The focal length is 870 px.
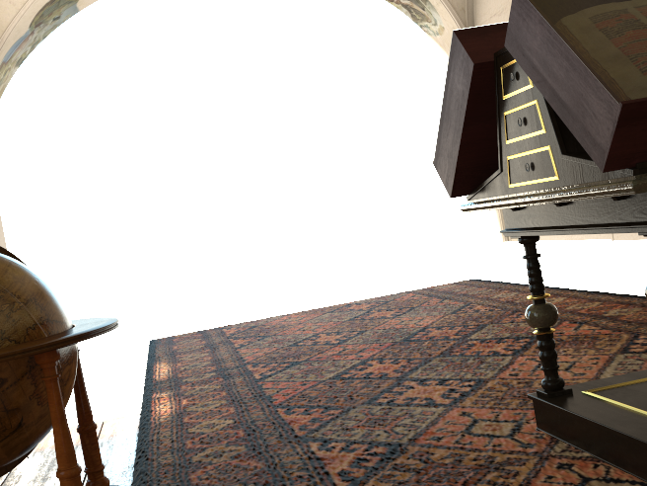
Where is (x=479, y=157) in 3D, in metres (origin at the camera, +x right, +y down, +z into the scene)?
(0.75, -0.41, 4.27)

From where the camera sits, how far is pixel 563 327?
7.24m

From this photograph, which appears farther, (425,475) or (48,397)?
(425,475)

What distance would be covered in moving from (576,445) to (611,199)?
49.6 inches

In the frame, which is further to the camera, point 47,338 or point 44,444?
point 44,444

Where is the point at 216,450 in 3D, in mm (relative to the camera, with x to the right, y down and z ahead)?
(-619, 1202, 5009)

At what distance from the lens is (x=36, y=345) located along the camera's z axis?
9.84 ft

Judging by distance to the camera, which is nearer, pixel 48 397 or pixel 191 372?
pixel 48 397

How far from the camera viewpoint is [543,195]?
3539 mm

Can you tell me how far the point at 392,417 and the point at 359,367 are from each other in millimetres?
1813

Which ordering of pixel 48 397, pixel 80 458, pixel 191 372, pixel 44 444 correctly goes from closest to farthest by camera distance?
pixel 48 397 → pixel 80 458 → pixel 44 444 → pixel 191 372

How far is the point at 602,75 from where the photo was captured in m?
2.88

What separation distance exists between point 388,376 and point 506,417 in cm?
173

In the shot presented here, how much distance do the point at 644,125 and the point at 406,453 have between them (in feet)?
7.05

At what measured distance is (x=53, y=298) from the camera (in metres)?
3.43

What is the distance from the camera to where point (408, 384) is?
599cm

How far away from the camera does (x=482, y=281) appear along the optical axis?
12.0m

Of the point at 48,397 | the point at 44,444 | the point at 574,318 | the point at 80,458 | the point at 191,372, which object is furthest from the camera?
the point at 191,372

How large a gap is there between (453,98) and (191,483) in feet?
7.57

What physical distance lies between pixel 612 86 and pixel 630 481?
158 centimetres

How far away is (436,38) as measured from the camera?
21.1 meters

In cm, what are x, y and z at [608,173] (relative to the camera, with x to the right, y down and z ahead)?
(98, -24, 310)

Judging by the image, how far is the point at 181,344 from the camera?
10.6m
